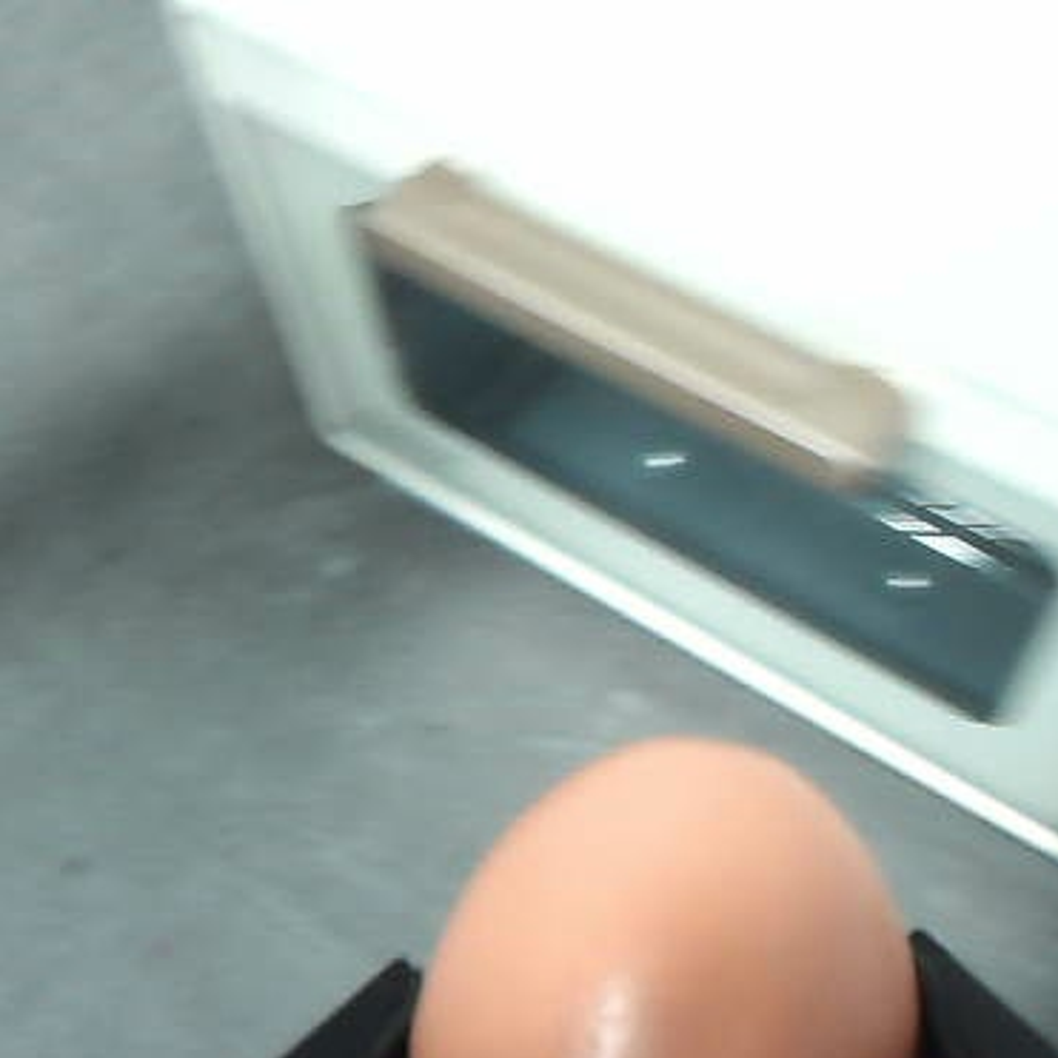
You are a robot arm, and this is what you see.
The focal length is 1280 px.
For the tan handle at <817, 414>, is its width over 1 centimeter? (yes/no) Yes.
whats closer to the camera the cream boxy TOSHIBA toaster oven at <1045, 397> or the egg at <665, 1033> The egg.
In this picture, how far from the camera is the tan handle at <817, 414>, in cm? 27.4 centimeters.
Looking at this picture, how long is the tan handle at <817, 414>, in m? 0.137 meters.
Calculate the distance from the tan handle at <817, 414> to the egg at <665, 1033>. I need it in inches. 8.0 inches.
